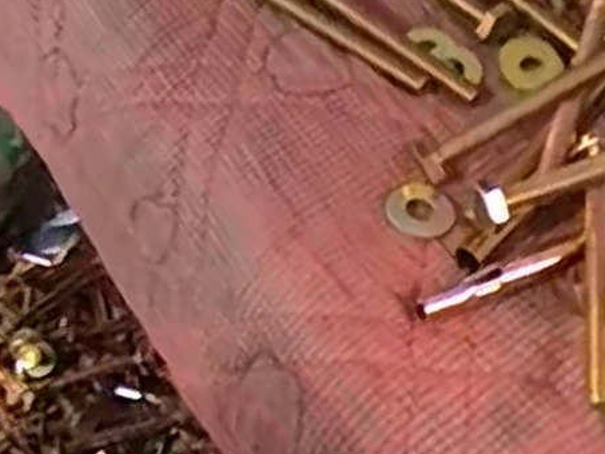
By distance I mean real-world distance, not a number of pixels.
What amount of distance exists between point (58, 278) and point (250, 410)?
48.1cm

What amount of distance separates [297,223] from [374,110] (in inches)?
2.36

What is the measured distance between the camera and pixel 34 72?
46.0 cm

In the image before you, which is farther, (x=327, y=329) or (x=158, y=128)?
(x=158, y=128)

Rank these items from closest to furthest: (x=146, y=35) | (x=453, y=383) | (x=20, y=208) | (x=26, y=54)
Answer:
(x=453, y=383)
(x=146, y=35)
(x=26, y=54)
(x=20, y=208)

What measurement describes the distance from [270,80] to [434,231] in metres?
0.092

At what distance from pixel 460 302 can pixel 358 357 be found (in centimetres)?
3.8

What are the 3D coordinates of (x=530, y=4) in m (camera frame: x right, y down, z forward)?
(0.095, -0.092, 0.406)

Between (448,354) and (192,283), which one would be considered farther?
(192,283)

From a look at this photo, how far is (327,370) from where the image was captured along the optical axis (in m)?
0.319

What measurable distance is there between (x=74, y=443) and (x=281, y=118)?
41.7cm

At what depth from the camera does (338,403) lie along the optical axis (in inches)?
12.31

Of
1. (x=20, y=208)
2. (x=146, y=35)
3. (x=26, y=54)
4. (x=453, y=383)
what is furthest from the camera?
(x=20, y=208)

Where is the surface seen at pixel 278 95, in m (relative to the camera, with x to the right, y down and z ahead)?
(-0.009, -0.051, 0.383)

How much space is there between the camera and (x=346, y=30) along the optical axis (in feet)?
1.312

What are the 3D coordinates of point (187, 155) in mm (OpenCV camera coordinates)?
(-44, -28, 384)

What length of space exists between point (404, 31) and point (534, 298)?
0.443 ft

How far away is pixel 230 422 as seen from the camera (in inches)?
13.94

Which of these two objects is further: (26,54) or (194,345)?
(26,54)

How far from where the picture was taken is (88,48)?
43.3cm

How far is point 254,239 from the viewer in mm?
355

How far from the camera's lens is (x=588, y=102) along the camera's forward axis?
366 millimetres

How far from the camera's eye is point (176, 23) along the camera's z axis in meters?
0.413
